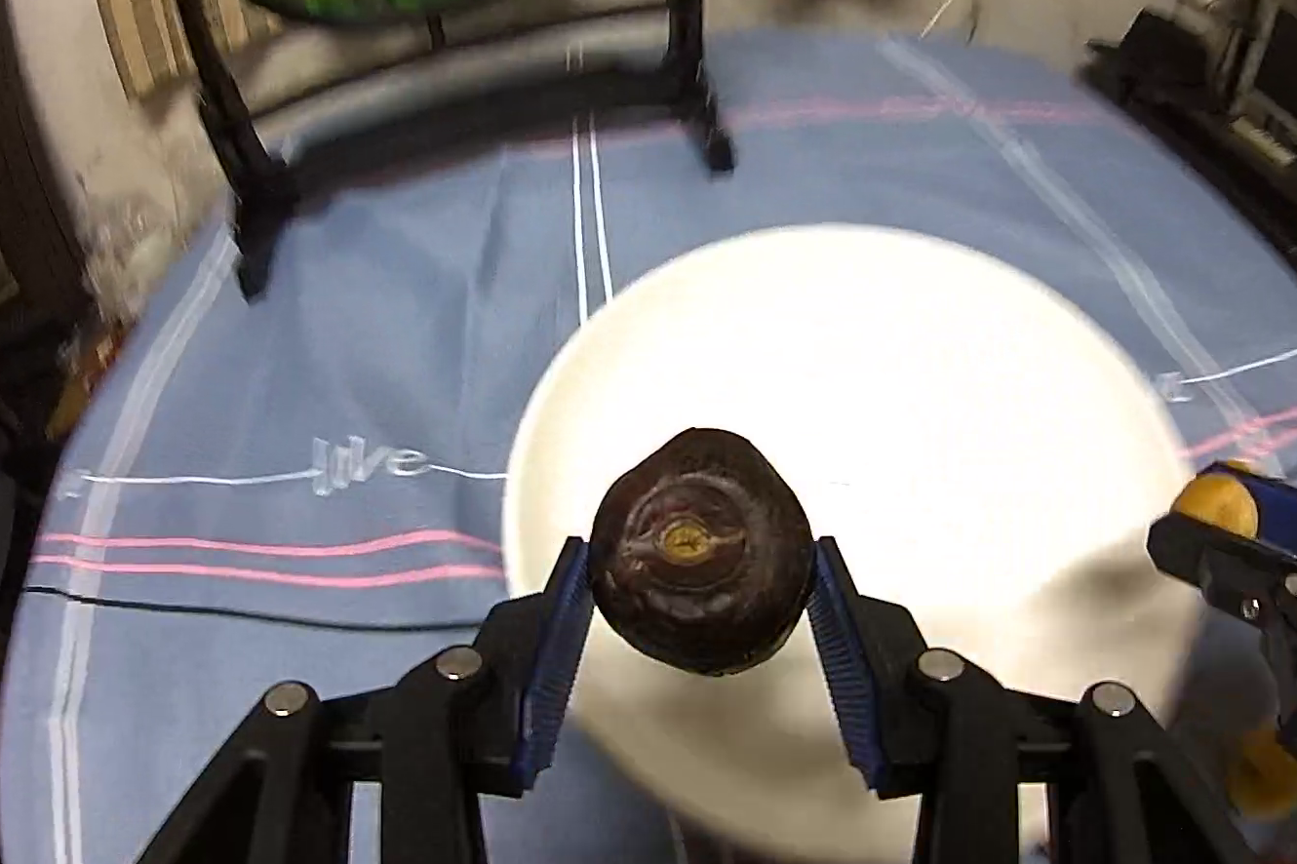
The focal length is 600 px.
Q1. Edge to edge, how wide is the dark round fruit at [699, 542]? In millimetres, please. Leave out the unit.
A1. 43

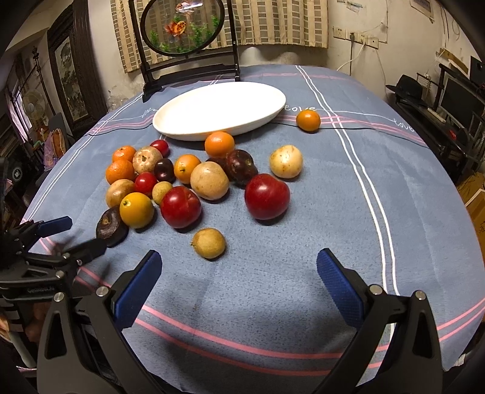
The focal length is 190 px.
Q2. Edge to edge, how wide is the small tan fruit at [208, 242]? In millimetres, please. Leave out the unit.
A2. 25

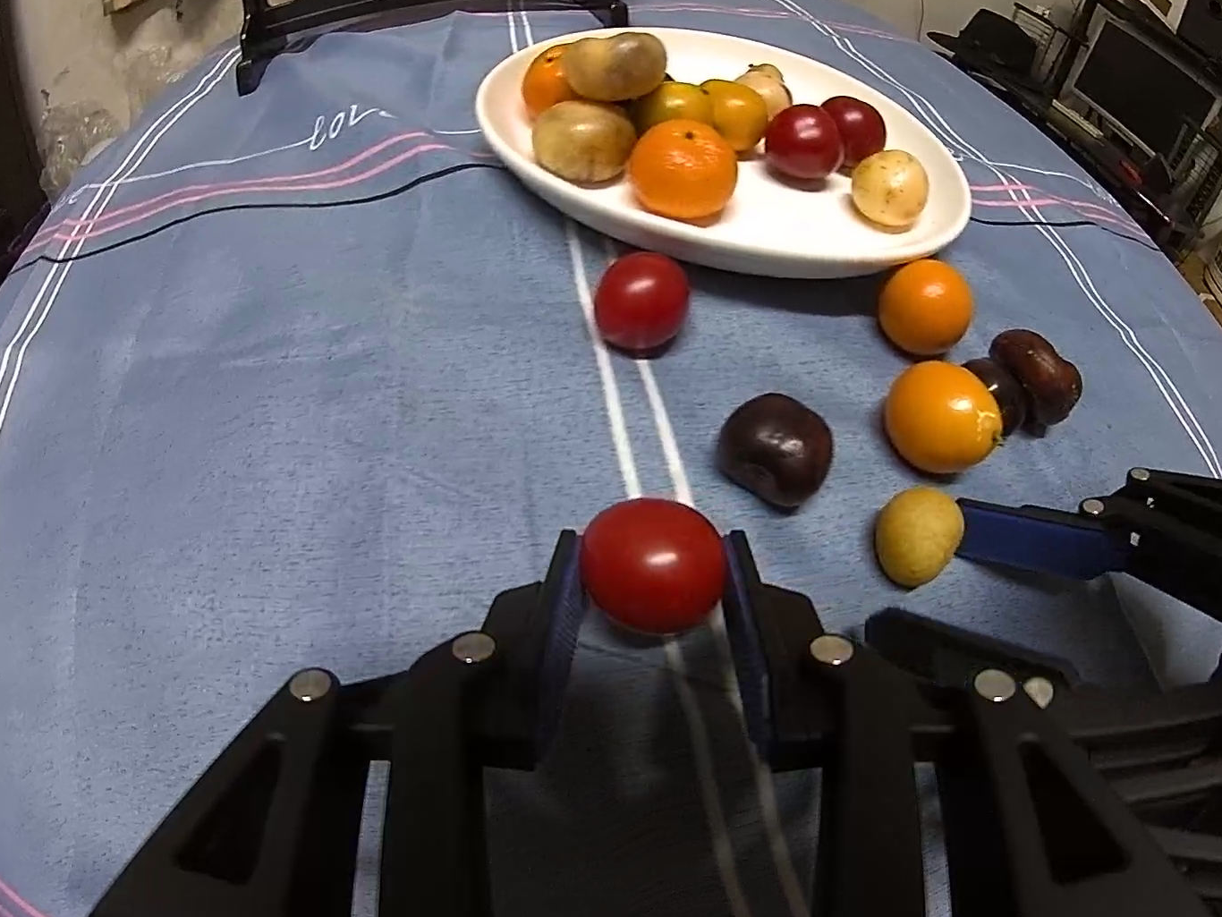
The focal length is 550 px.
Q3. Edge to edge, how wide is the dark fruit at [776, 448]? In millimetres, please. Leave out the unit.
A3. 31

